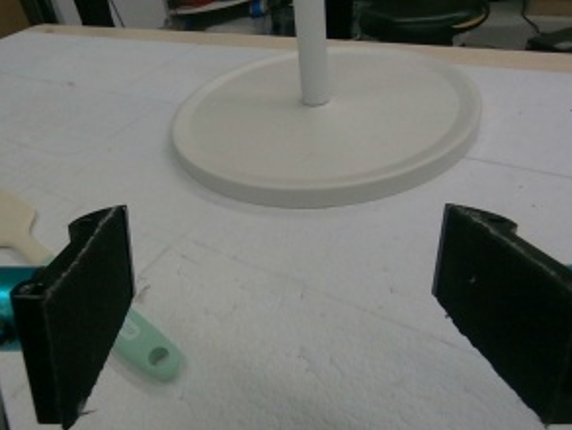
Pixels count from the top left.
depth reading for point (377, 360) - 16 cm
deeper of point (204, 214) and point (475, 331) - Point (204, 214)
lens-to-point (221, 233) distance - 22 cm
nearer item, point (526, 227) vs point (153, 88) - Point (526, 227)
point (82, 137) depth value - 32 cm
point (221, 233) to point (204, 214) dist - 2 cm
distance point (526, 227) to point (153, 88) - 32 cm
